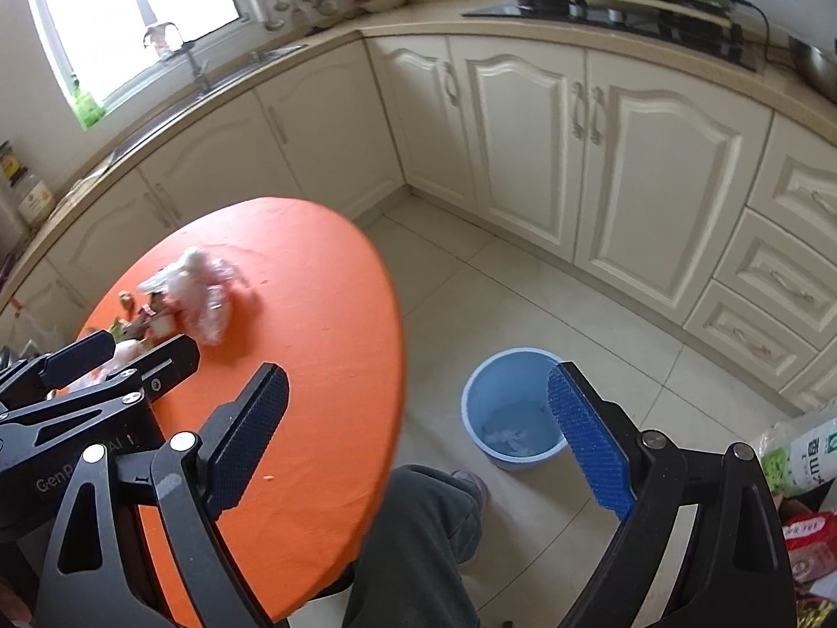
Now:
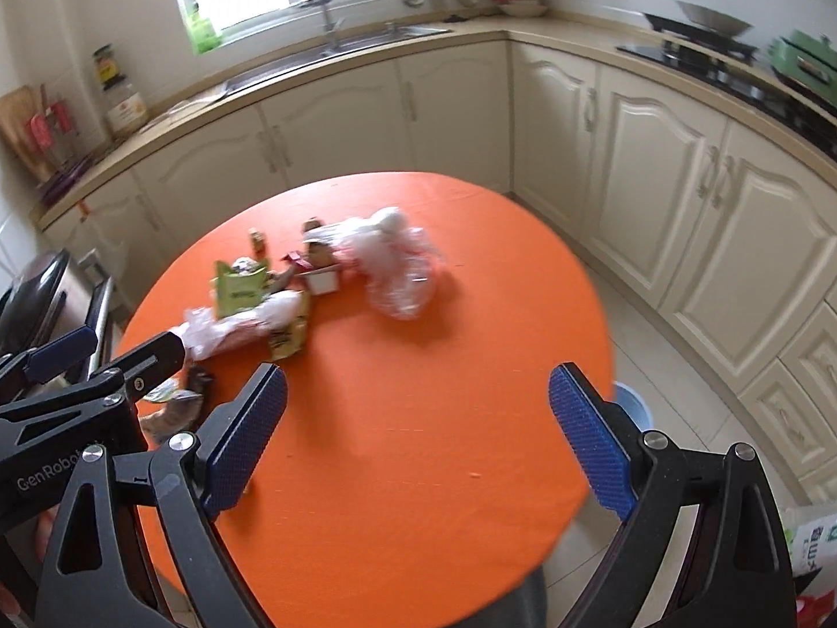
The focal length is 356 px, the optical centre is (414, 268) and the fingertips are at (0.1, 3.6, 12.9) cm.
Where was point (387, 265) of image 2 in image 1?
[196, 299]
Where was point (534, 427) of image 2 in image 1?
[317, 429]
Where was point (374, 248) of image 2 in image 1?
[186, 286]
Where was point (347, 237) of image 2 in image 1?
[163, 283]
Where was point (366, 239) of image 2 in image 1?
[177, 281]
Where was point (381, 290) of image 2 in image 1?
[194, 323]
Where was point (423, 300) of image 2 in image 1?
[224, 324]
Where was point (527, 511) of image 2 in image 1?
[316, 511]
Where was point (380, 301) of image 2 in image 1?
[194, 333]
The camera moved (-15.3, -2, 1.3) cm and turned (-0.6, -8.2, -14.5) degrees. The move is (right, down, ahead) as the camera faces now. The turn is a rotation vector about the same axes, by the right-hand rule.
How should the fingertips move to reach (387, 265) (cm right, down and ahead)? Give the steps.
In image 1: (196, 299)
Lens distortion: too large to triangulate
Depth by eye ≈ 33.4 cm
Right of the camera = (x - centre x) * depth / focal length = (387 - 414) * 33.4 / 356 = -2.5 cm
Down from the camera = (y - centre y) * depth / focal length = (265 - 268) * 33.4 / 356 = -0.3 cm
From the fingertips = (right, down, depth) - fingertips = (-2.5, -0.3, 33.4) - (0.1, 3.6, 12.9) = (-2.6, -3.9, 20.5) cm
Between the fingers? no
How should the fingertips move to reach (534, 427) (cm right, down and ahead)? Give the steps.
In image 1: (317, 429)
Lens distortion: too large to triangulate
Depth by eye ≈ 23.4 cm
Right of the camera ≈ 8.8 cm
Down from the camera ≈ 11.8 cm
From the fingertips = (right, down, depth) - fingertips = (8.8, 11.8, 23.4) - (0.1, 3.6, 12.9) = (8.7, 8.2, 10.5) cm
Between the fingers? no
